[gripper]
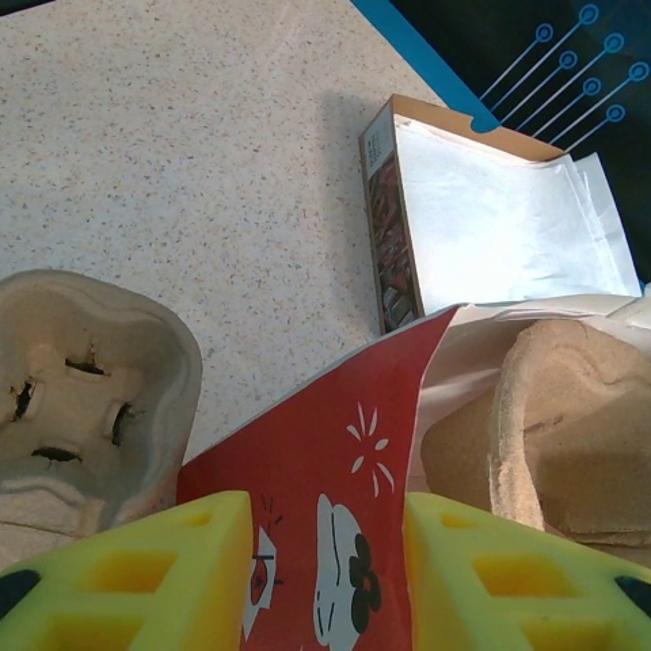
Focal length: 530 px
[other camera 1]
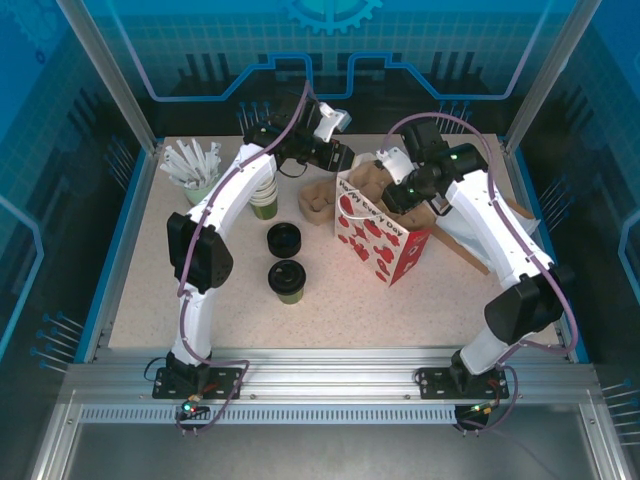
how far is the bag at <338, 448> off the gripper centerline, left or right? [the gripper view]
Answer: Right 0.3 centimeters.
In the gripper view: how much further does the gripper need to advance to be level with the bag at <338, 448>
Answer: ~3.8 centimeters.
